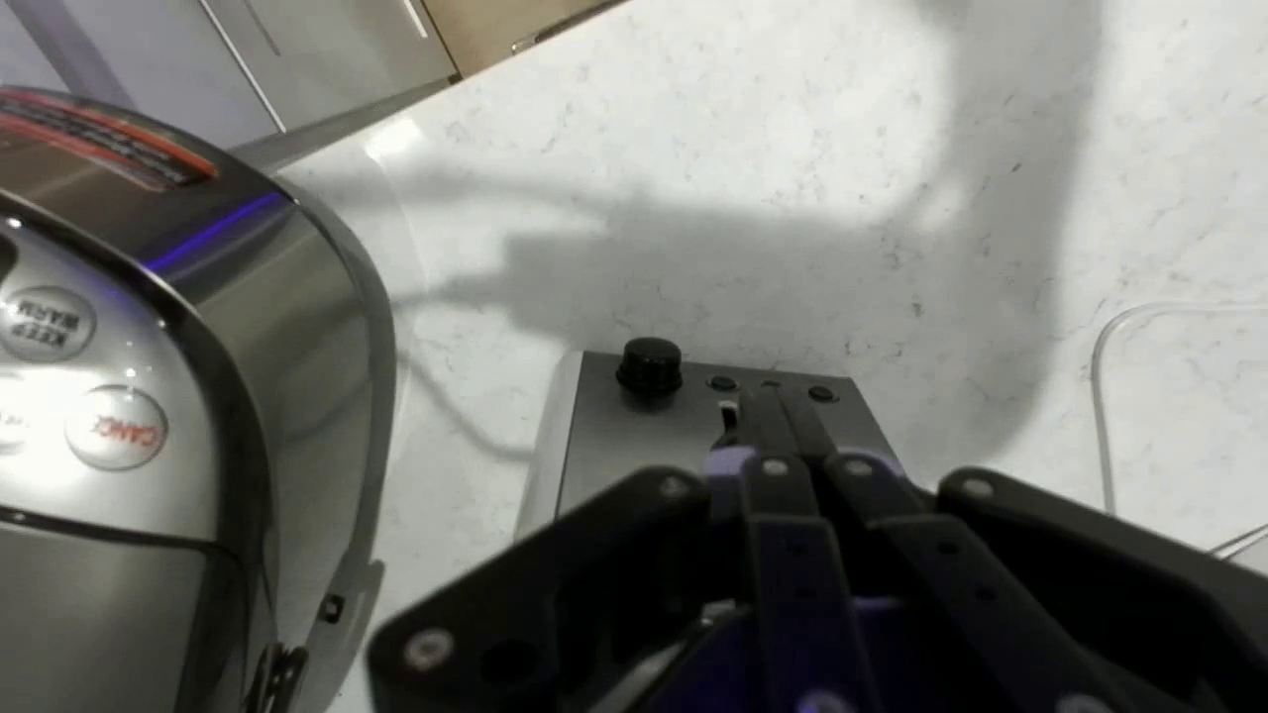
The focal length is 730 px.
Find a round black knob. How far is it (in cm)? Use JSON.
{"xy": [649, 374], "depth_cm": 31.2}
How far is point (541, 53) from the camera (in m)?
0.31
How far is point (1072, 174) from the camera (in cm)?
33.4
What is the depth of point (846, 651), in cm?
7.6
